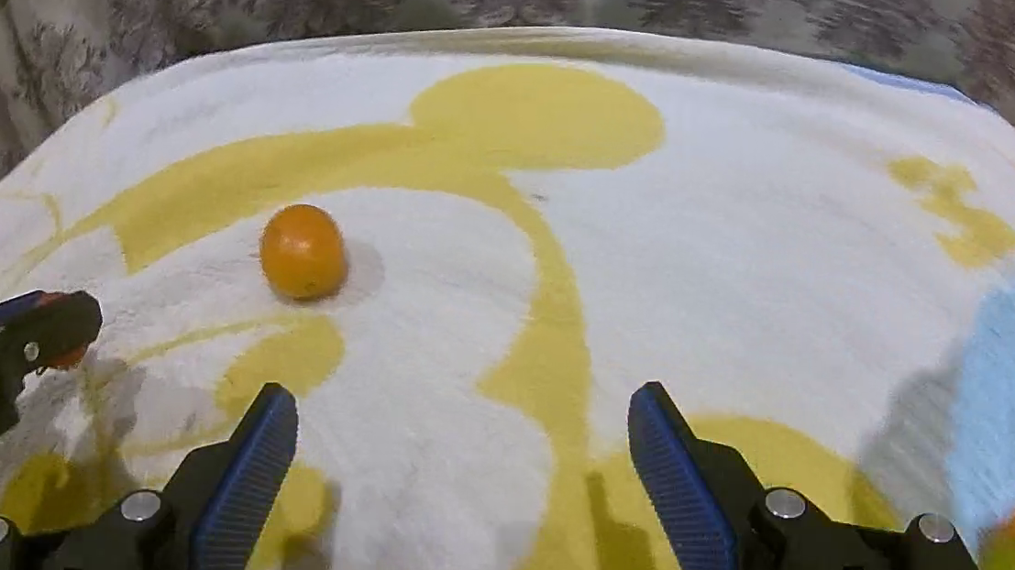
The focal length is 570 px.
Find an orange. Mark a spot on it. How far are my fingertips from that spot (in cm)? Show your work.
Where the fingertips would meet: at (462, 404), depth ≈ 12.9 cm
Orange: at (303, 257), depth ≈ 21.9 cm
Forward = object depth − fingertip depth = 21.9 − 12.9 = 9.0 cm
Right of the fingertips ≈ -6.2 cm
Down from the fingertips ≈ -3.3 cm
Straight-line distance = √(forward² + right² + down²) = √(9.0² + (-6.2)² + (-3.3)²) = 11.4 cm
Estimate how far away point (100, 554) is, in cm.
6.1
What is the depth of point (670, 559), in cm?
13.5
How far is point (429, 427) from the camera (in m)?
0.180
